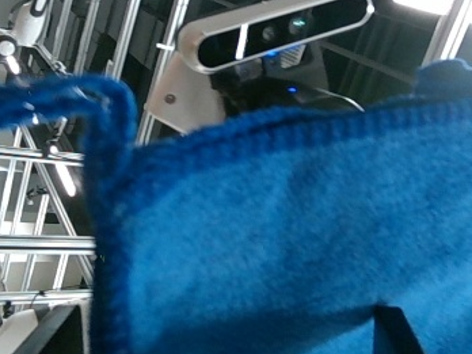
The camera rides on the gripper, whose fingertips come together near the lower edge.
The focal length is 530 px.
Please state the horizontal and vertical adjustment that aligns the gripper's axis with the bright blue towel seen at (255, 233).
0.9 cm right / 4.4 cm up
